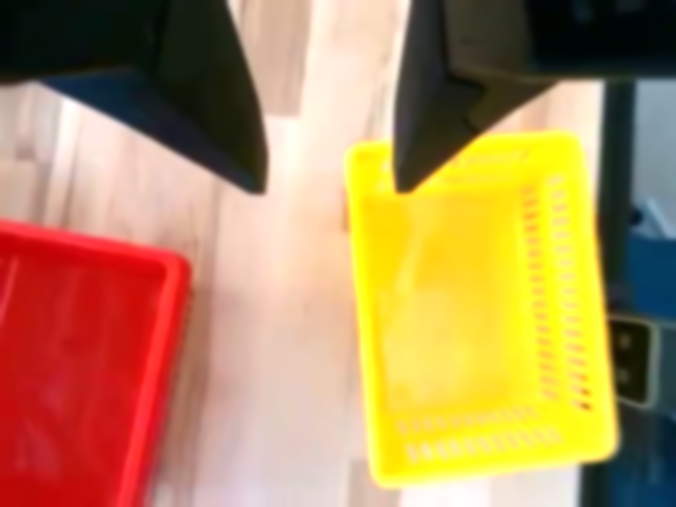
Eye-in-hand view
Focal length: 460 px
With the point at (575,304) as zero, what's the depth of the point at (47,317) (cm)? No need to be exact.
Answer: 4 cm
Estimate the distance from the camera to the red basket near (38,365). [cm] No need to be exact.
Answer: 26 cm
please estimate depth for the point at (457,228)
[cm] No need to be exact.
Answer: 27 cm
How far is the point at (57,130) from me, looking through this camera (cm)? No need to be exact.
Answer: 27 cm
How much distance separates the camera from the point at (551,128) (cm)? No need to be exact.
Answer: 27 cm
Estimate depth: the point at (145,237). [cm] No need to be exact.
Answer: 27 cm
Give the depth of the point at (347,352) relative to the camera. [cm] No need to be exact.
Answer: 26 cm
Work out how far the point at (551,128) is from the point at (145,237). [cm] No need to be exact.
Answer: 25 cm
